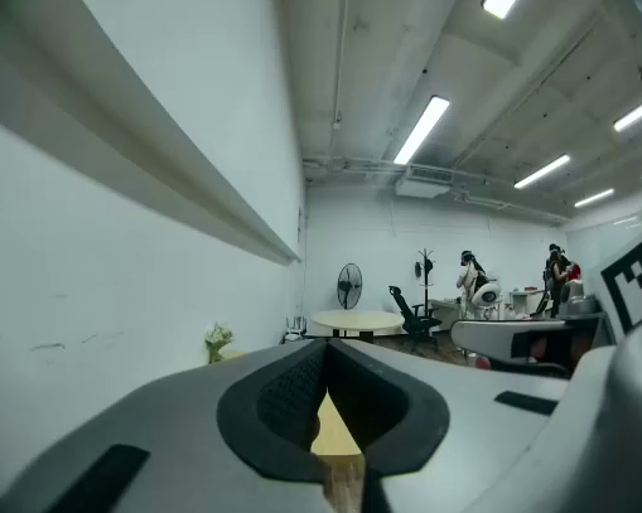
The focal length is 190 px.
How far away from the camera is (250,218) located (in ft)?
3.380

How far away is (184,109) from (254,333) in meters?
1.432

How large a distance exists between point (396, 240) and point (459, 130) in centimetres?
221.5

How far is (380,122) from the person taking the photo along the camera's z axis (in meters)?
2.130

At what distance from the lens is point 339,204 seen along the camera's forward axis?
369.3 centimetres

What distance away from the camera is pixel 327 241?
3.586 meters

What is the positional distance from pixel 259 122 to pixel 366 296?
3227 mm

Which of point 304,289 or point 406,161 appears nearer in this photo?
point 406,161

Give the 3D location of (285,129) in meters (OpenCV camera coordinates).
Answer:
(-0.312, -1.126, 1.471)

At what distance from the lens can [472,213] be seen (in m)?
3.801

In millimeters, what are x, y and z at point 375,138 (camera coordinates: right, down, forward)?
(796, -1726, 2441)

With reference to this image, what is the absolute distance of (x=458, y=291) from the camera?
11.582ft

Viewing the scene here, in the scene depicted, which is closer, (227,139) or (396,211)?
(227,139)

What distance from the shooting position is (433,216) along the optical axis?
12.254 ft

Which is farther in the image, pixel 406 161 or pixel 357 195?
pixel 357 195

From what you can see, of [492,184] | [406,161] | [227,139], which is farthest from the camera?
[492,184]

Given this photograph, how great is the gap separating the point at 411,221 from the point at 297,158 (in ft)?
8.799

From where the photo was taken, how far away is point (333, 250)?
11.701 feet

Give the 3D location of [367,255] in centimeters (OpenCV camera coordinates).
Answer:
(89.0, -2.2, 357.3)

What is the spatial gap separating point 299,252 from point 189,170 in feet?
7.962

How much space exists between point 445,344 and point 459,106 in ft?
12.065

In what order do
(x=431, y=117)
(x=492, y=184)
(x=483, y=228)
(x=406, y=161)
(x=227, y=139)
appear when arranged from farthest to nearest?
(x=483, y=228), (x=492, y=184), (x=406, y=161), (x=431, y=117), (x=227, y=139)

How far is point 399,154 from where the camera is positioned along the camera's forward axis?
91.47 inches
